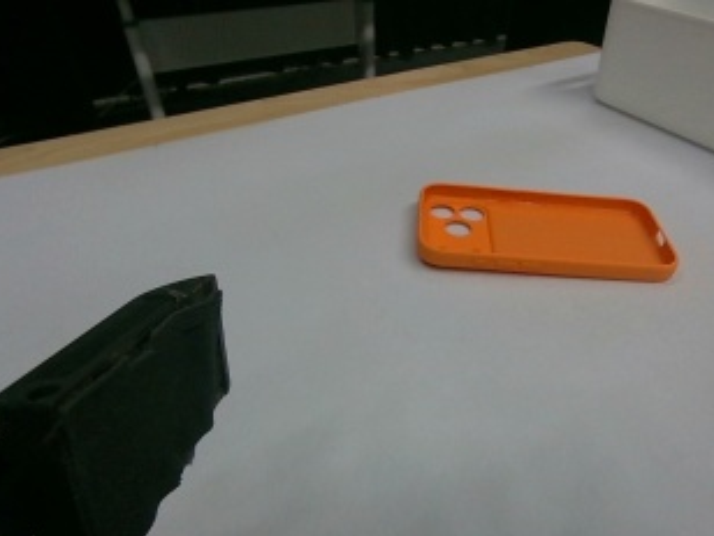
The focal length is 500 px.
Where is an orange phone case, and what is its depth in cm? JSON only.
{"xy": [492, 228], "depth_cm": 31.6}
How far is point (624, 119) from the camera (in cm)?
46.7
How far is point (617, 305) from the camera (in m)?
0.272
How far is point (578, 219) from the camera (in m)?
0.331
